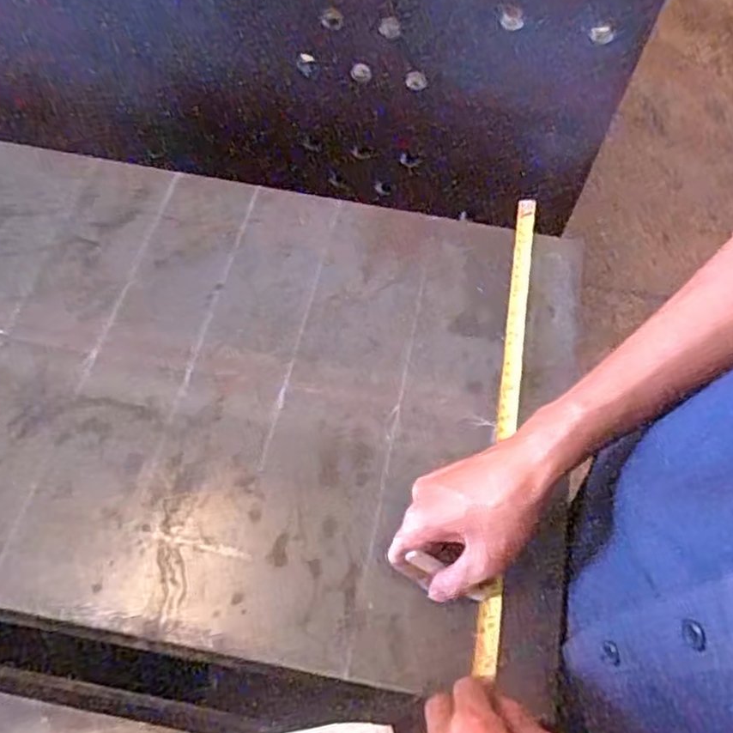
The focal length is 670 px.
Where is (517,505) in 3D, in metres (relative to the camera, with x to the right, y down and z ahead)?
(0.093, 0.085, 0.407)

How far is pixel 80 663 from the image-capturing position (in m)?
0.459

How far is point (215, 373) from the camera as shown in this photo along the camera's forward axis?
558 millimetres

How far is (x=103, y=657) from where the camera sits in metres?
0.462

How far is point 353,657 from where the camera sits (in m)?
0.462

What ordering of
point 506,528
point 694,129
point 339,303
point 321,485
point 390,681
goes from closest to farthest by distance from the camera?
point 506,528
point 390,681
point 321,485
point 339,303
point 694,129

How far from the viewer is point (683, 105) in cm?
171.8

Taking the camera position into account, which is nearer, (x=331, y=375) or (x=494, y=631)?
(x=494, y=631)

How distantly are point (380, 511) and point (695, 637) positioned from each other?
0.249m

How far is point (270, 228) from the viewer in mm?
619

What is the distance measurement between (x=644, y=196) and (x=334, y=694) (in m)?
1.506

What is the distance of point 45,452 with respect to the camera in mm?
521

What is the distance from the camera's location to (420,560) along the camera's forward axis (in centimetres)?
45.9

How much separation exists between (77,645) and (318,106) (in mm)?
695

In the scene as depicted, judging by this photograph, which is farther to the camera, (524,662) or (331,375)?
(331,375)

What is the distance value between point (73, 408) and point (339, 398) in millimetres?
208

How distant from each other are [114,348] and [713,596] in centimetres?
46.9

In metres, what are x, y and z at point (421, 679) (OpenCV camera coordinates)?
(0.037, 0.209, 0.457)

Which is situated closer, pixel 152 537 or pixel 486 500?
pixel 486 500

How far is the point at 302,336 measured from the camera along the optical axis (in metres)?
0.570

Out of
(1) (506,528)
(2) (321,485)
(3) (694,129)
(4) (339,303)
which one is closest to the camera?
(1) (506,528)

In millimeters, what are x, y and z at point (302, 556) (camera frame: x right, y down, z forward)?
(-45, 137, 492)

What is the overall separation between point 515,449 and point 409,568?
0.391ft
